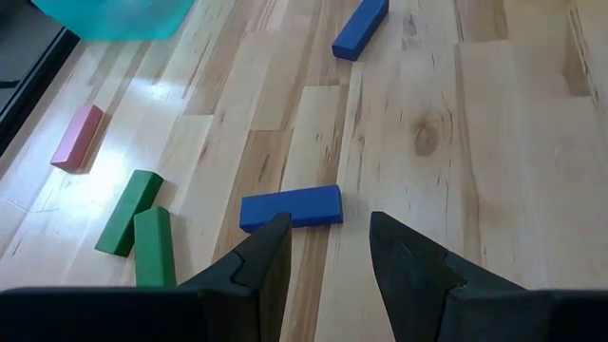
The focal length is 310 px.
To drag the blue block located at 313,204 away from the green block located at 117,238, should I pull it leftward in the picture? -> No
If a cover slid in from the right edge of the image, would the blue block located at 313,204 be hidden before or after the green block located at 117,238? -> Before
